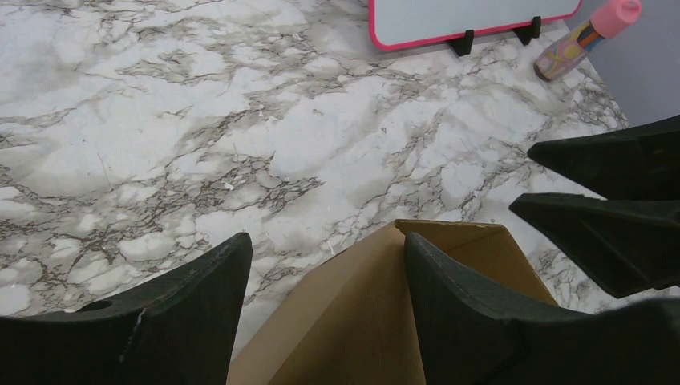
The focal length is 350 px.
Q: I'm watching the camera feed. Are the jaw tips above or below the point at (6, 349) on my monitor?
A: above
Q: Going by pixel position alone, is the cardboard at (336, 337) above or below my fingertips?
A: below
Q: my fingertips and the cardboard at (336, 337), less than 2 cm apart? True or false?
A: false
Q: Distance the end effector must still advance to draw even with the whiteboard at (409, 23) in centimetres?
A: 35 cm
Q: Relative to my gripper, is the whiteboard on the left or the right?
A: right
